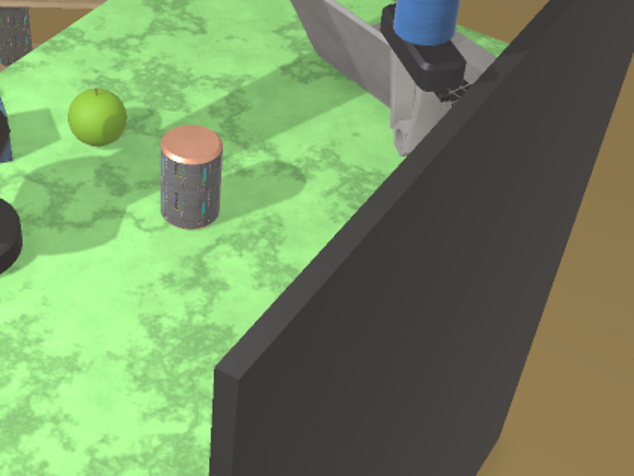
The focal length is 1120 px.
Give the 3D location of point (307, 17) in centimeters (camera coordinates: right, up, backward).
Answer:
(-1.3, 30.6, -157.4)

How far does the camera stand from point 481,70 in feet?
5.475

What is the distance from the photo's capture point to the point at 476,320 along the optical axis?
4.817 feet

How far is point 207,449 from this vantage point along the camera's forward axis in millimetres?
1130

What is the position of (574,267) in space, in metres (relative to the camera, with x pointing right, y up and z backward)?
(0.606, -0.070, -2.683)

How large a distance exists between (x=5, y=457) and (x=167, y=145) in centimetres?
41.6

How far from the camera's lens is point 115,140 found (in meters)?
1.464

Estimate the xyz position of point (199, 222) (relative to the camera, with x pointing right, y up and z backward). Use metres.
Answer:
(-0.143, 0.019, -1.362)

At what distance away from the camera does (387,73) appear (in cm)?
148.2

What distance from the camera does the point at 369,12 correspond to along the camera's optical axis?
5.846ft

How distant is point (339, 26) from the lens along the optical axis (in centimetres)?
149.1

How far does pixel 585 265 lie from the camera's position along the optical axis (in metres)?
2.691

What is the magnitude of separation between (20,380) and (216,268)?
0.274 metres

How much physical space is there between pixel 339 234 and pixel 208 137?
49.3 centimetres

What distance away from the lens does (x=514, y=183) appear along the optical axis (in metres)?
1.302

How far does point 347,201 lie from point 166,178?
0.246 metres
